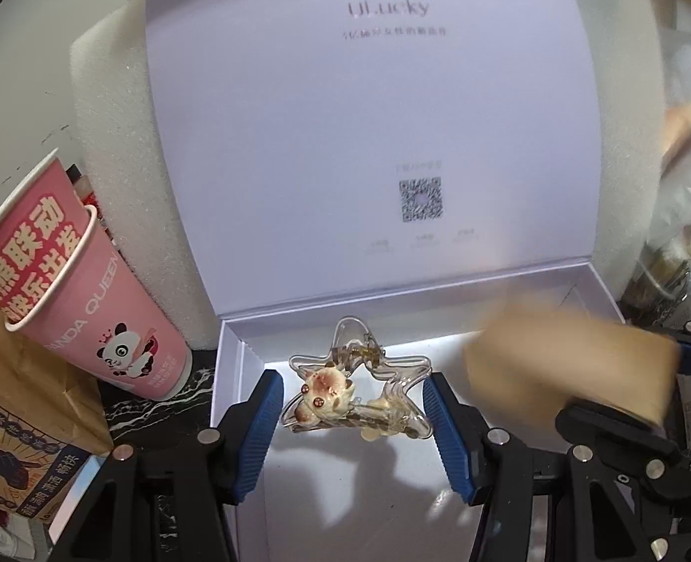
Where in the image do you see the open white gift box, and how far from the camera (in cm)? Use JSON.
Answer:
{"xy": [233, 360], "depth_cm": 15.4}

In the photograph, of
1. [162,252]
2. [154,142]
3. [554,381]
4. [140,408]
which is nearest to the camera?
[554,381]

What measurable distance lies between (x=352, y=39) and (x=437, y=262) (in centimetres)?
11.0

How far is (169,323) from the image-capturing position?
0.18 m

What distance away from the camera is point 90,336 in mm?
116

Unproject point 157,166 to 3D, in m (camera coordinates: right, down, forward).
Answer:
(-0.094, -0.058, 0.124)

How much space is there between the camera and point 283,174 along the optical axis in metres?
0.12

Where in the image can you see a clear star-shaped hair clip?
[352, 394]

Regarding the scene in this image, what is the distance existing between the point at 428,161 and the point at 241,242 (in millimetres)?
92

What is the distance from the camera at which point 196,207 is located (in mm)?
129

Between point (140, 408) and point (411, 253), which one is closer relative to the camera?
point (411, 253)

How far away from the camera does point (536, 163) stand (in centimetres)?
11.7

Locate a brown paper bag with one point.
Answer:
[14, 409]

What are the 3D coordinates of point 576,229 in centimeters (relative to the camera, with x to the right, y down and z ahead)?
(12.8, -3.1, 13.2)

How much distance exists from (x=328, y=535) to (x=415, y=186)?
18.3cm

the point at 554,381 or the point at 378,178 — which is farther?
the point at 378,178

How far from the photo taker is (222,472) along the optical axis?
6.2 cm

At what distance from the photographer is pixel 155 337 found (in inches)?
6.44

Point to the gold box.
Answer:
[570,360]

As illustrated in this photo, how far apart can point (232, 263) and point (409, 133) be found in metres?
0.10

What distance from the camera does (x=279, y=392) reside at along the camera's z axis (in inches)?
4.28
